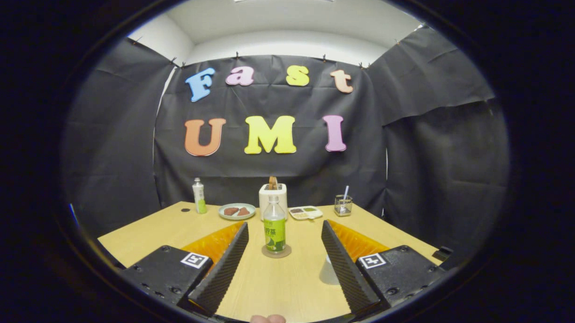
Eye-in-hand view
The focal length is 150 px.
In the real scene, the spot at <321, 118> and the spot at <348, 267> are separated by 106.4cm, point to point.
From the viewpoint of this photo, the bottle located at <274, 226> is 36.6cm away.
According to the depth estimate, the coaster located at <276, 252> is 36.2cm from the camera.
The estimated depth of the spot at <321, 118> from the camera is 101.7cm.
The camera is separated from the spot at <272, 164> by 96.9cm.
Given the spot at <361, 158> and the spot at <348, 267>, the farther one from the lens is the spot at <361, 158>.
